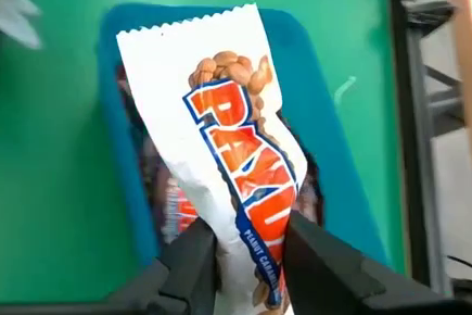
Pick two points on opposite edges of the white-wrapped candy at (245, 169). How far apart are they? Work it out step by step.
Physical span ≈ 3.5 cm
Opposite edges: (184, 189), (302, 152)
Span in the image = sqrt((302 - 184)^2 + (189 - 152)^2) = 124 px
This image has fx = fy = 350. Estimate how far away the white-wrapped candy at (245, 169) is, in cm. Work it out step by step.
Depth = focal length * physical span / span in the image = 350 * 3.5 / 124 = 9.9 cm
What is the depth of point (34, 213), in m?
0.192
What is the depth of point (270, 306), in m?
0.104
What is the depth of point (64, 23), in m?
0.229
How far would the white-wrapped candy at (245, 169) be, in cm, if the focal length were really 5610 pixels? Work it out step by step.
Depth = focal length * physical span / span in the image = 5610 * 3.5 / 124 = 158.3 cm
